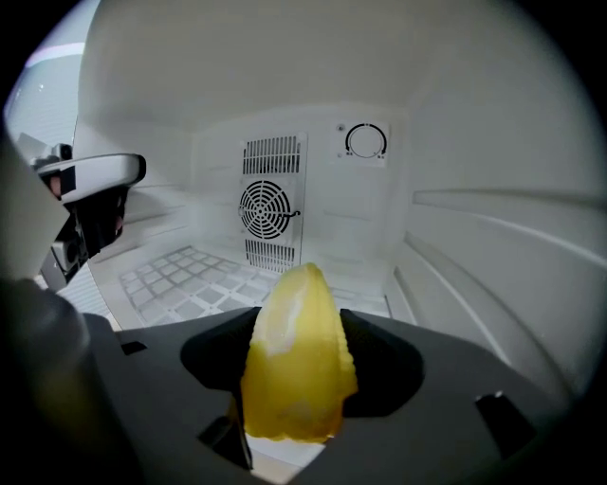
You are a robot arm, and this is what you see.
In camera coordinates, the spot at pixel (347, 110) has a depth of 126 millimetres.
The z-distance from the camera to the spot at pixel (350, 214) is 164 millimetres.
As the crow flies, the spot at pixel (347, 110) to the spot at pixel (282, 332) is 214 millimetres.
